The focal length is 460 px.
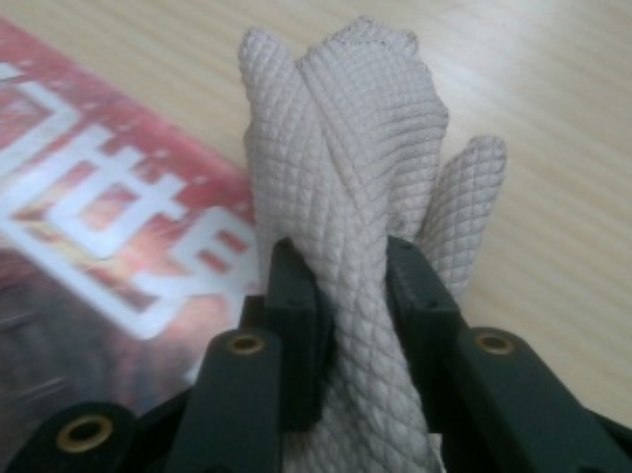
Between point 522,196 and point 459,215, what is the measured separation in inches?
2.79

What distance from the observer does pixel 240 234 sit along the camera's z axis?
0.121 m

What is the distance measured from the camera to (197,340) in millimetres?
105

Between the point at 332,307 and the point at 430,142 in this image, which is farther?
the point at 430,142

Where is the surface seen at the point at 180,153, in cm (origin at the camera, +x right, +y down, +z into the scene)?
(-3.9, -2.4, 13.0)

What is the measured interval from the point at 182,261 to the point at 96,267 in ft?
0.067

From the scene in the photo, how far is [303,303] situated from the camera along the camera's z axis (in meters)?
0.072

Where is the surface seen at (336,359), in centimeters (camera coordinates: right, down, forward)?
(0.3, 2.0, 7.5)

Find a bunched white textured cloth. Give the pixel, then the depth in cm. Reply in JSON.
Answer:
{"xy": [359, 188], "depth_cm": 8.8}

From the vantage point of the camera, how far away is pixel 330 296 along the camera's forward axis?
3.04 inches

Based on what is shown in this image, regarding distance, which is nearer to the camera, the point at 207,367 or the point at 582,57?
the point at 207,367

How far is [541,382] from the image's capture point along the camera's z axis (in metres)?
0.060

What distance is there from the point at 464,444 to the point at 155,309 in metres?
0.074

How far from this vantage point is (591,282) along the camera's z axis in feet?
0.471

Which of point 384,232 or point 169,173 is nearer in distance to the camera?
point 384,232

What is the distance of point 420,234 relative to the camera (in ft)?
0.343

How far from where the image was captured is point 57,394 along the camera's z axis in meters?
0.094

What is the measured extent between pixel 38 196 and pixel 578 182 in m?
0.173
